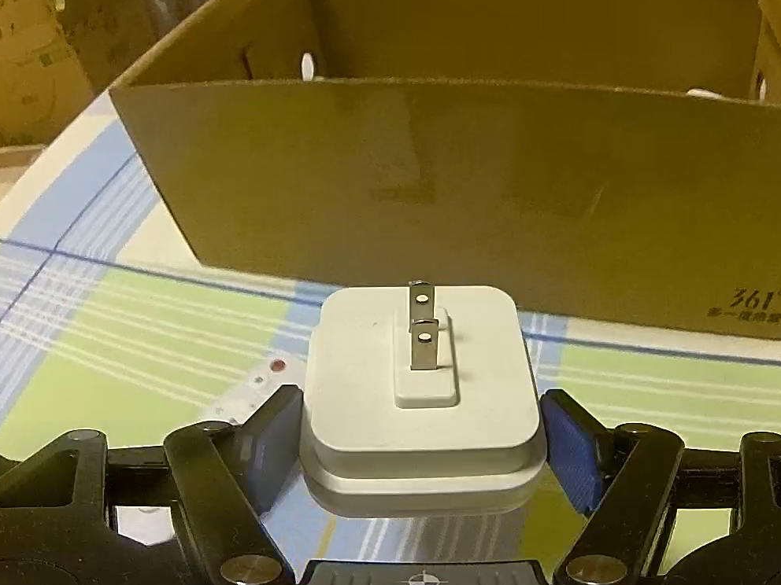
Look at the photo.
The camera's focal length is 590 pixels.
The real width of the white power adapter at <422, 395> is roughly 0.050 meters.
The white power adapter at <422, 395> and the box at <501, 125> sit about 0.117 meters from each other.
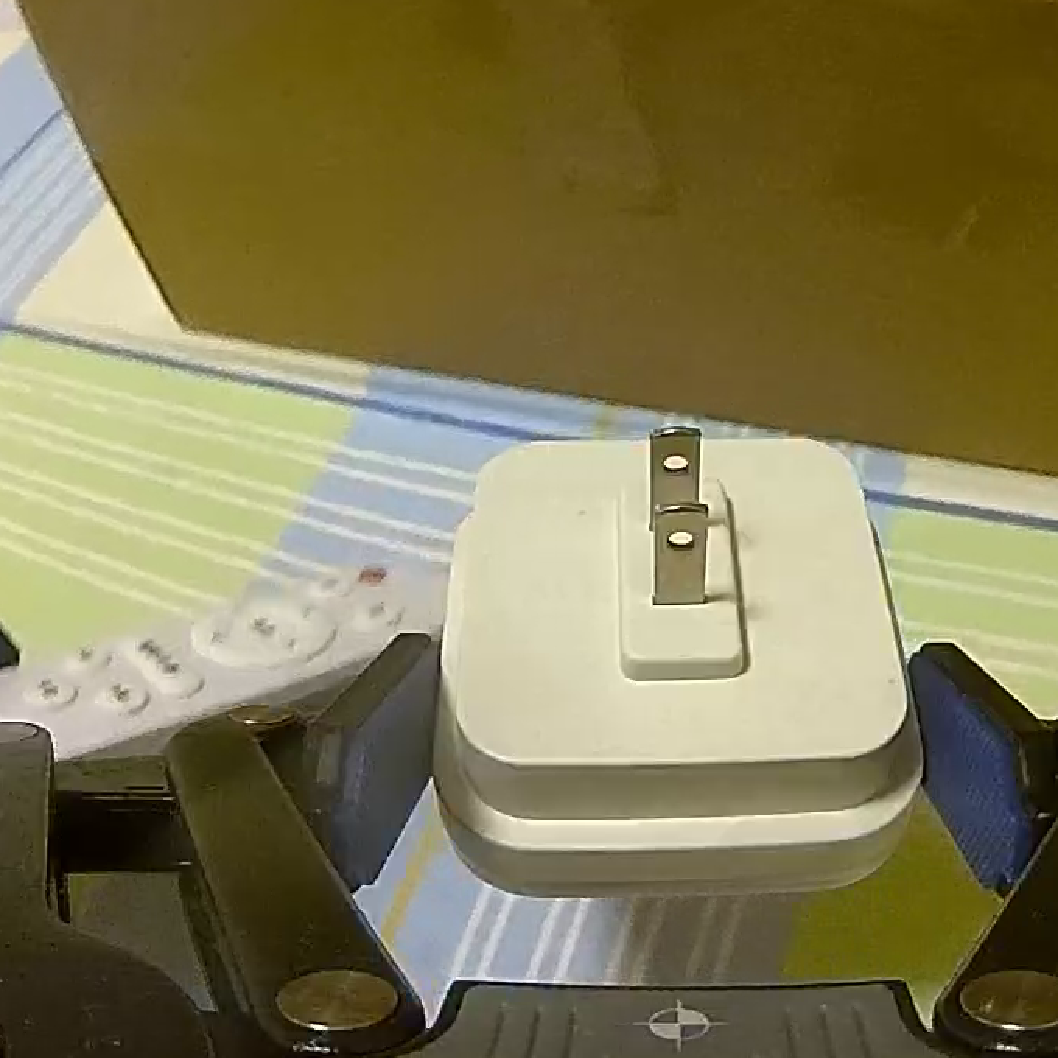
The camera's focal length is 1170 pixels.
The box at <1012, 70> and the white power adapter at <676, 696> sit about 0.124 meters from each other.
